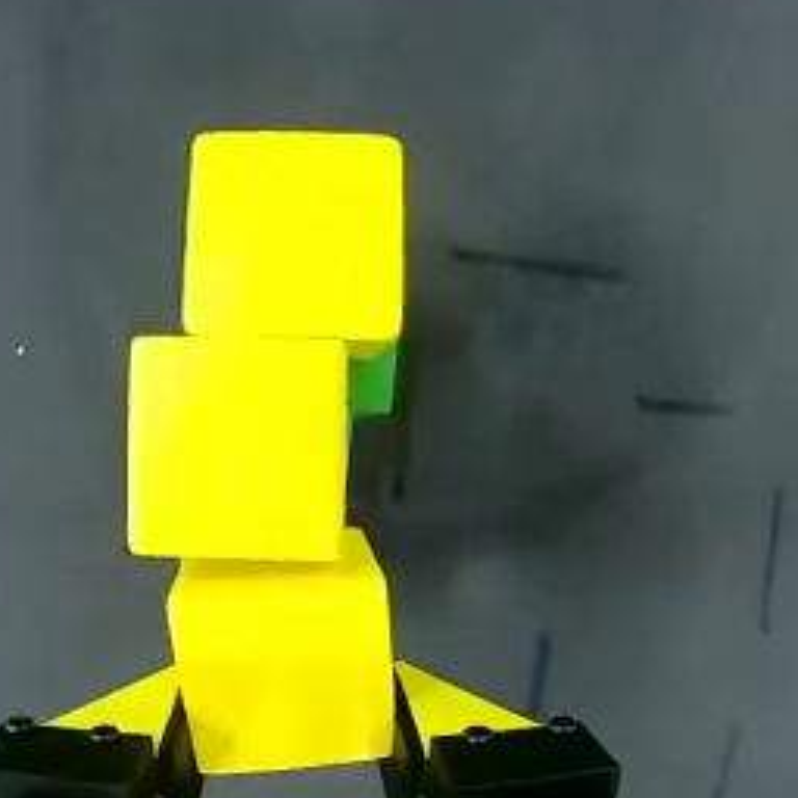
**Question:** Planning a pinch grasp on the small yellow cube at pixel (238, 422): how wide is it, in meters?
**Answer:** 0.029 meters

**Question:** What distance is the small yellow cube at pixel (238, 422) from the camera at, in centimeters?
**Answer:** 8.8 centimeters

